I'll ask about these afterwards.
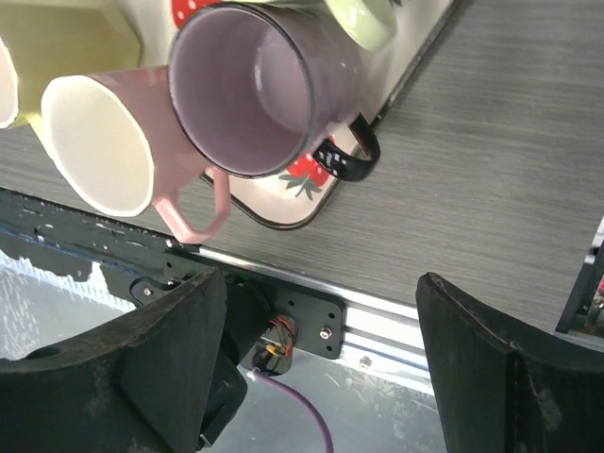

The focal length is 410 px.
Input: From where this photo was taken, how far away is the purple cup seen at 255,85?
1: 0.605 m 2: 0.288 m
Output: 2: 0.288 m
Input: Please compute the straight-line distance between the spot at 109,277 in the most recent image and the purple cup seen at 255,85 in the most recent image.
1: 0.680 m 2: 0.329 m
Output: 2: 0.329 m
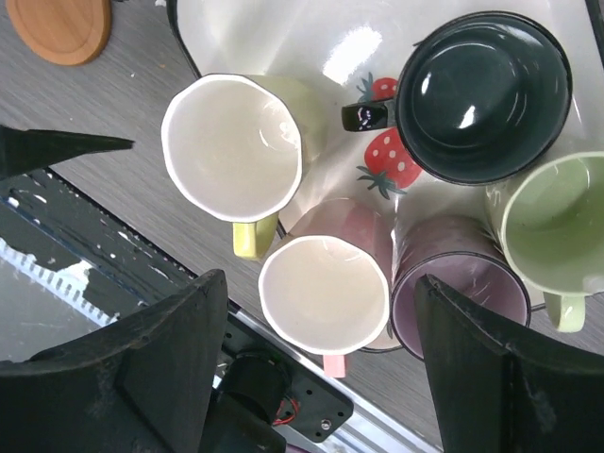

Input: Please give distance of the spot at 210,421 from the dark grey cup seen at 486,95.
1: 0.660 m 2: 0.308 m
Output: 2: 0.308 m
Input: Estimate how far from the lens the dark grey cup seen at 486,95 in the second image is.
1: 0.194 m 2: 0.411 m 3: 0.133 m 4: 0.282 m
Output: 4: 0.282 m
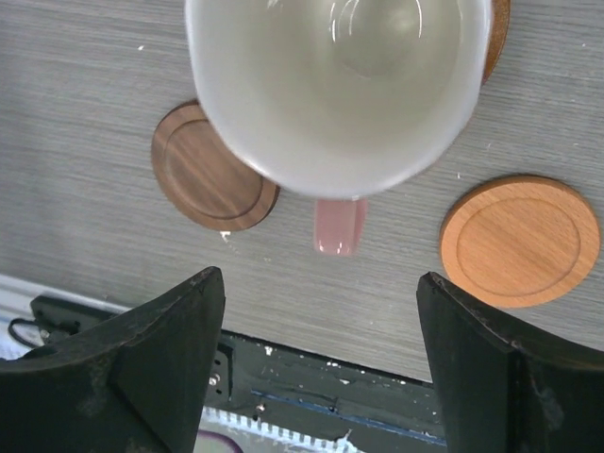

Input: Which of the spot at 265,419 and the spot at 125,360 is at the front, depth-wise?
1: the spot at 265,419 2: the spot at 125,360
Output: 2: the spot at 125,360
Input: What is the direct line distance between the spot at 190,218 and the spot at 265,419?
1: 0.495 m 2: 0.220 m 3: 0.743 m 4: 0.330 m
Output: 2: 0.220 m
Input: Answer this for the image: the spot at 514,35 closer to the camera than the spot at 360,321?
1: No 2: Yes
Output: 2: Yes
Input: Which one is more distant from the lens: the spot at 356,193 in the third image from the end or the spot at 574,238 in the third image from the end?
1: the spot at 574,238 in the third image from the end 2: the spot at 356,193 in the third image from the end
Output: 2: the spot at 356,193 in the third image from the end
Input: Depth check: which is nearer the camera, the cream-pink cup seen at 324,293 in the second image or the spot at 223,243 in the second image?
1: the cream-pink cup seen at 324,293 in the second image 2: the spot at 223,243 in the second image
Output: 1: the cream-pink cup seen at 324,293 in the second image
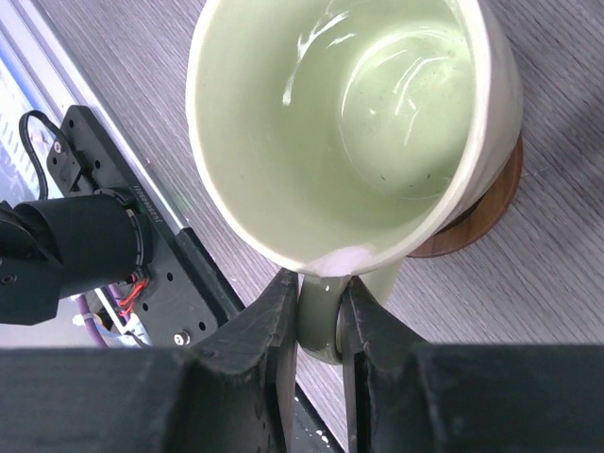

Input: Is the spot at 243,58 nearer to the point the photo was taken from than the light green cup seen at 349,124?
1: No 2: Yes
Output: 2: Yes
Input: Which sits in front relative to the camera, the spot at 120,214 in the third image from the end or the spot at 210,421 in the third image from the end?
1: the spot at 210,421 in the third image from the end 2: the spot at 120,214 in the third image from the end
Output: 1: the spot at 210,421 in the third image from the end
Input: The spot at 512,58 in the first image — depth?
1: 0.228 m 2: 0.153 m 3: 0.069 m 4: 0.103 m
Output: 1: 0.228 m
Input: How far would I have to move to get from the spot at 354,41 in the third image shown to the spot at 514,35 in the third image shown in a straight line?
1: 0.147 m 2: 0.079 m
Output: 2: 0.079 m
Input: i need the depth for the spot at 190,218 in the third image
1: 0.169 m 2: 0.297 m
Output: 2: 0.297 m
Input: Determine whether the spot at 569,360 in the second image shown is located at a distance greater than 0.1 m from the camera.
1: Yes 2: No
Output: 2: No
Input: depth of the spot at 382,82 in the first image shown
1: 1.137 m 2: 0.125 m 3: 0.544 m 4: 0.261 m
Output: 4: 0.261 m
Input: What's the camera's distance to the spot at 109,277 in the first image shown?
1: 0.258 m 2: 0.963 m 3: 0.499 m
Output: 3: 0.499 m
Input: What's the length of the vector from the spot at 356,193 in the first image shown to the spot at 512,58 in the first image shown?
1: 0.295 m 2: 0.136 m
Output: 2: 0.136 m
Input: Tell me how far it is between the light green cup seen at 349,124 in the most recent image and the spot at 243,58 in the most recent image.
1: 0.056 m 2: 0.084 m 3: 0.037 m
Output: 1: 0.056 m
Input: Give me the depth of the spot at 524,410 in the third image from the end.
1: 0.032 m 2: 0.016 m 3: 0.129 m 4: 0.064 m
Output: 4: 0.064 m
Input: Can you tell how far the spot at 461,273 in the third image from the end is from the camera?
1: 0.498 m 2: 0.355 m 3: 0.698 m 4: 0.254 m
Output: 4: 0.254 m
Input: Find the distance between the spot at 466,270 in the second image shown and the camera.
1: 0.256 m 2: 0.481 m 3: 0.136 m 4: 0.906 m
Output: 1: 0.256 m
